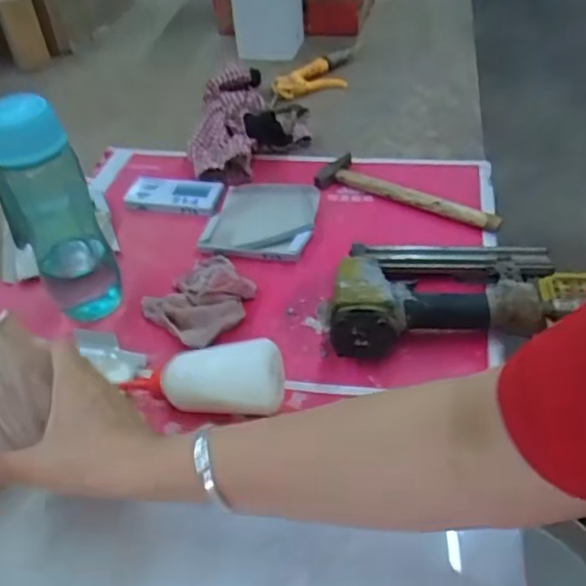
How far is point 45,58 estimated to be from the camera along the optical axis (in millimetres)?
1216

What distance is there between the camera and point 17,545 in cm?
45.0

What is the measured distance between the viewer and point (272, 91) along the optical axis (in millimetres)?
1023

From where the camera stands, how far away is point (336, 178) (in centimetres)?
81.7

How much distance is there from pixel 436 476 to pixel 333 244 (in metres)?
0.435

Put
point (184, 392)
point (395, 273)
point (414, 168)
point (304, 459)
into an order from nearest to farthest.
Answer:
point (304, 459)
point (184, 392)
point (395, 273)
point (414, 168)

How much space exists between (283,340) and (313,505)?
0.279 m

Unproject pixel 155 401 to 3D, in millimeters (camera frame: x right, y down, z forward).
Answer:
(-127, 101, 567)

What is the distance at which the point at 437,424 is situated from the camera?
340 millimetres

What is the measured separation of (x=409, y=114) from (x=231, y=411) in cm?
62.5

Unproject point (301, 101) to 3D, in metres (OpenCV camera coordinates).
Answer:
(0.014, -0.314, 1.003)

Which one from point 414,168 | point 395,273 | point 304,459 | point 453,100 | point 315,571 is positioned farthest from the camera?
point 453,100

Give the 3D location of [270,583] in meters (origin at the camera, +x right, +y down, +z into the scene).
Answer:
(-0.015, 0.202, 0.424)

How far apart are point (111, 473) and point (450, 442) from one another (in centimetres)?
21.8

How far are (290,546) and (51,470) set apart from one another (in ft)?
0.569

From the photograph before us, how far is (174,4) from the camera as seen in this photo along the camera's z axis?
5.025ft

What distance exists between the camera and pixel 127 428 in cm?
41.6

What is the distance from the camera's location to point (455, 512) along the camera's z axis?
33.0 centimetres

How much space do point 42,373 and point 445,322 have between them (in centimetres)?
35.4

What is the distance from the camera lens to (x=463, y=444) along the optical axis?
0.328 m

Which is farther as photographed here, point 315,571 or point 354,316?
point 354,316

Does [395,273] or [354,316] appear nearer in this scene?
[354,316]

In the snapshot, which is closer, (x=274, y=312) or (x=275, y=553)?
(x=275, y=553)
